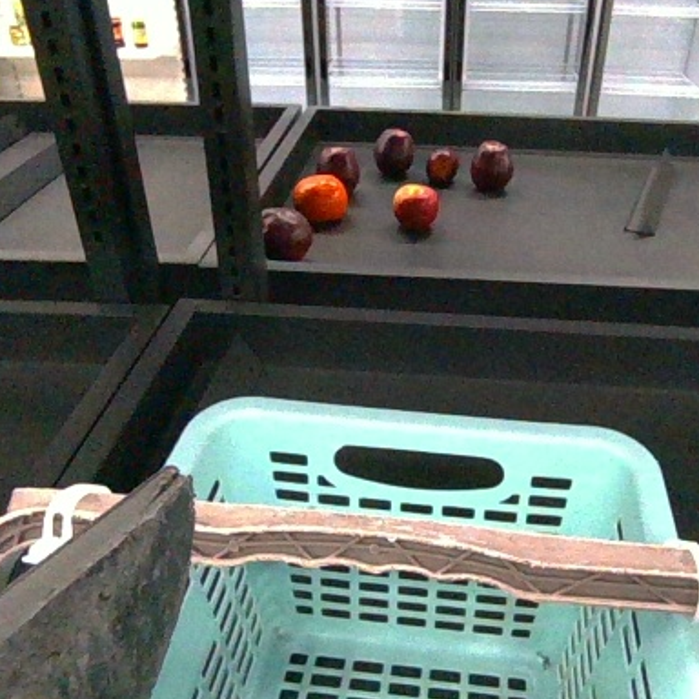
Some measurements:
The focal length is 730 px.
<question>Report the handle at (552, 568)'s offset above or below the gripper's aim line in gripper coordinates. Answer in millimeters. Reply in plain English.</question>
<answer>The up/down move of the end effector in its own frame that lines it up with the handle at (552, 568) is 114mm down.</answer>
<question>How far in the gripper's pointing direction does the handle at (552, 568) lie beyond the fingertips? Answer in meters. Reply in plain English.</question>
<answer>Measured along the approach axis, the fingertips are short of the handle at (552, 568) by 0.09m.</answer>
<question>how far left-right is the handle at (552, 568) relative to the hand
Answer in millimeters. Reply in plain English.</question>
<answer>The side-to-side move that centers the gripper on the handle at (552, 568) is 34mm to the right.</answer>
